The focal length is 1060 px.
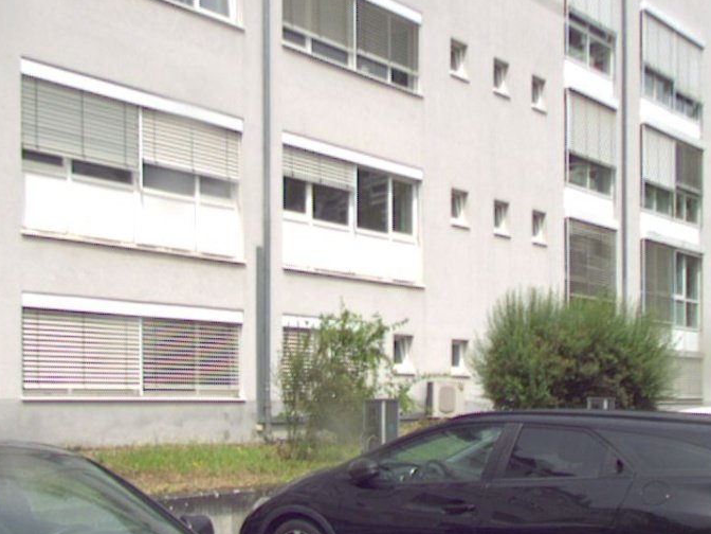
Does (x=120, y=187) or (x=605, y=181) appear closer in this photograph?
(x=120, y=187)

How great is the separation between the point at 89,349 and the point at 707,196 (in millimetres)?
24040

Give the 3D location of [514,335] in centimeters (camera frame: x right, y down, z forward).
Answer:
(255, 110, 1735)

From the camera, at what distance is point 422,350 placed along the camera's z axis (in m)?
21.1

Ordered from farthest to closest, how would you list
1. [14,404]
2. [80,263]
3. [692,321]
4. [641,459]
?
[692,321] → [80,263] → [14,404] → [641,459]

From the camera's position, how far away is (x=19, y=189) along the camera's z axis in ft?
46.1

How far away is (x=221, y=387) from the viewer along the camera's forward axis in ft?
67.1

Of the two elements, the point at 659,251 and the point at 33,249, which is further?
the point at 659,251

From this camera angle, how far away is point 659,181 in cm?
3088

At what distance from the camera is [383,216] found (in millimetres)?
22859

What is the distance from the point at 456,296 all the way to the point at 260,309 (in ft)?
19.6

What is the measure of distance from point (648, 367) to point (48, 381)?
942cm

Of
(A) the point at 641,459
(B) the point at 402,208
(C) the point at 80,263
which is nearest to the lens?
(A) the point at 641,459

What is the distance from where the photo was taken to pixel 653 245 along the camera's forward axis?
99.2 feet

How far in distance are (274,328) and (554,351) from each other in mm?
4596

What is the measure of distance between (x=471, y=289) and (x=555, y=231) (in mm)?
4133

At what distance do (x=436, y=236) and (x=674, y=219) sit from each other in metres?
12.3

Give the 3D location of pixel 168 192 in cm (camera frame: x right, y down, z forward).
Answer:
(-298, -114, 1682)

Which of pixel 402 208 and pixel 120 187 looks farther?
pixel 402 208

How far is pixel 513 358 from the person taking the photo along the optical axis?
1694 cm

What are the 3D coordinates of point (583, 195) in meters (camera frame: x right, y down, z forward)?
(5.66, -1.66, 27.38)

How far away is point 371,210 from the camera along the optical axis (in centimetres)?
2315

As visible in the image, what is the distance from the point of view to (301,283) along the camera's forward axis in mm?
18423
